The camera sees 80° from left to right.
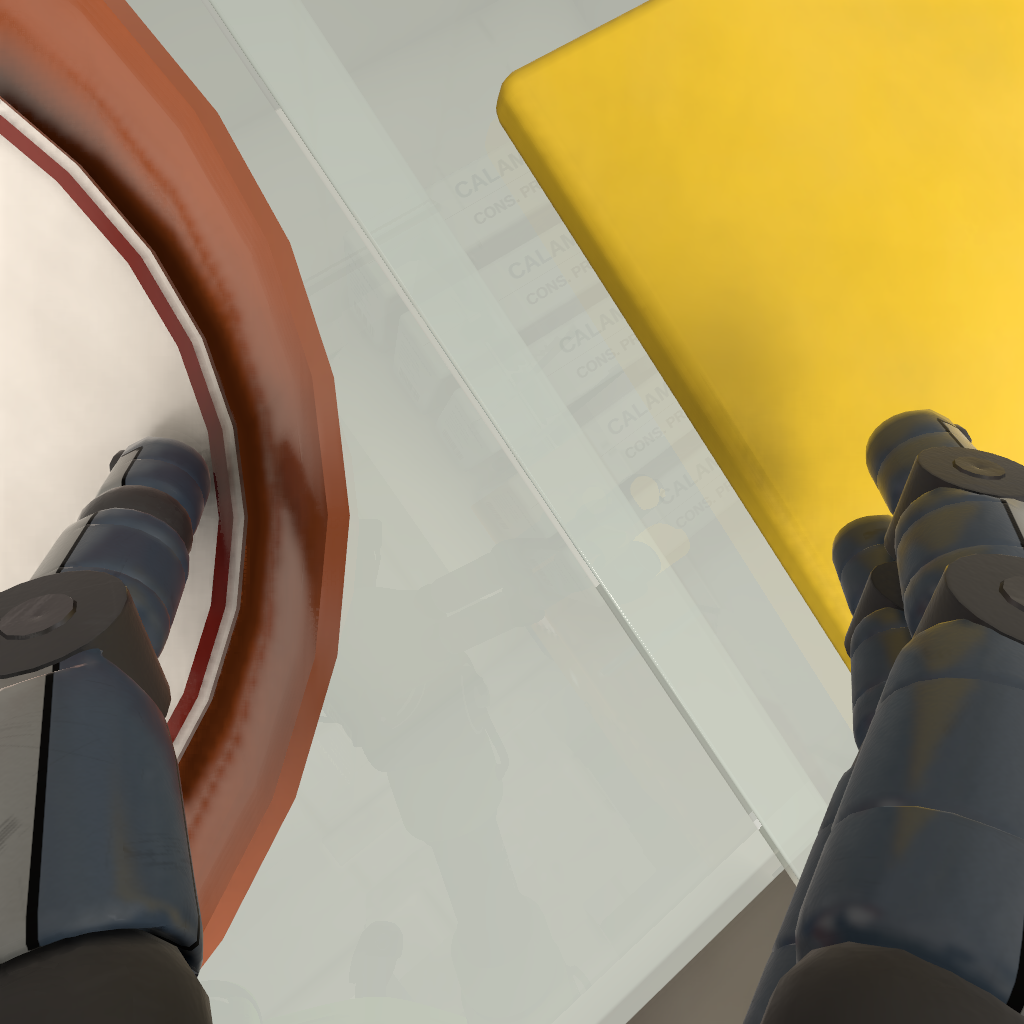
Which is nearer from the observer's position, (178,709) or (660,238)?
(178,709)

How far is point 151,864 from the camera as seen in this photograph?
0.181ft

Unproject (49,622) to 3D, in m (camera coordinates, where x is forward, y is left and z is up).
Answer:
(0.076, 0.058, -0.014)

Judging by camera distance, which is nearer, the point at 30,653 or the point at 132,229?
the point at 30,653

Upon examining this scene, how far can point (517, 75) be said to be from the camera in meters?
0.148

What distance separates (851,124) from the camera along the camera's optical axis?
0.168 metres

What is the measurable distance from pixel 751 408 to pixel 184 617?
0.477 feet

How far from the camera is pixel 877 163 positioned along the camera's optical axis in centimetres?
17.0

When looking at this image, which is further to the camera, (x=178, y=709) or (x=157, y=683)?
(x=178, y=709)

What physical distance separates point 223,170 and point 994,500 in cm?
13.6

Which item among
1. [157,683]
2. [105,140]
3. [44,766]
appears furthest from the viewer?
[105,140]

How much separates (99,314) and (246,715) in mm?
93

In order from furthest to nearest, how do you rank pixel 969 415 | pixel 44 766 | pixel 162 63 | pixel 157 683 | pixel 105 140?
pixel 969 415
pixel 105 140
pixel 162 63
pixel 157 683
pixel 44 766

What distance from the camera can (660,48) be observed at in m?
0.156

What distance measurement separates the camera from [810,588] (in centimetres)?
16.5

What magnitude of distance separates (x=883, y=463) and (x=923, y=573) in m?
0.037

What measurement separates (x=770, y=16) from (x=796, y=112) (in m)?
0.026

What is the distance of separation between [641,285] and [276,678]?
0.123m

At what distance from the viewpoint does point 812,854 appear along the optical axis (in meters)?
0.072

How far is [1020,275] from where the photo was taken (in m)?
0.179

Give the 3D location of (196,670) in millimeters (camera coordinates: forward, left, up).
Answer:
(134, 69, -35)

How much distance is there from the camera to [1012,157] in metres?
0.181

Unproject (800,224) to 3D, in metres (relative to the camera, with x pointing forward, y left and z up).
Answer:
(0.163, -0.077, 0.077)
